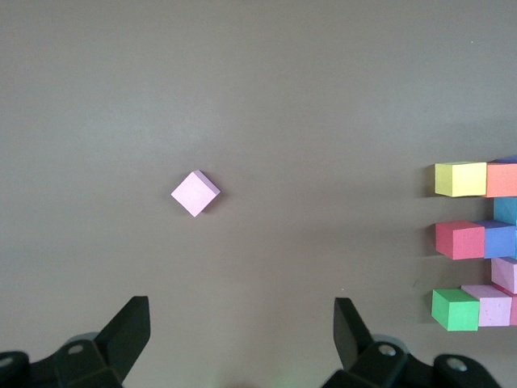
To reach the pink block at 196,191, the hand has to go left.
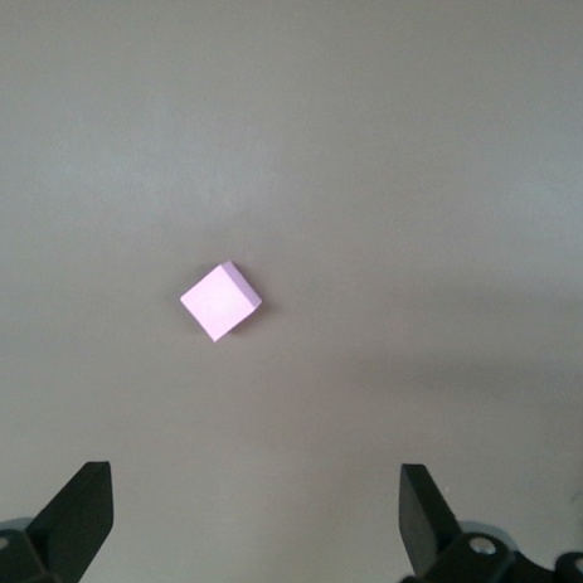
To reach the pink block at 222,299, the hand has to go left.
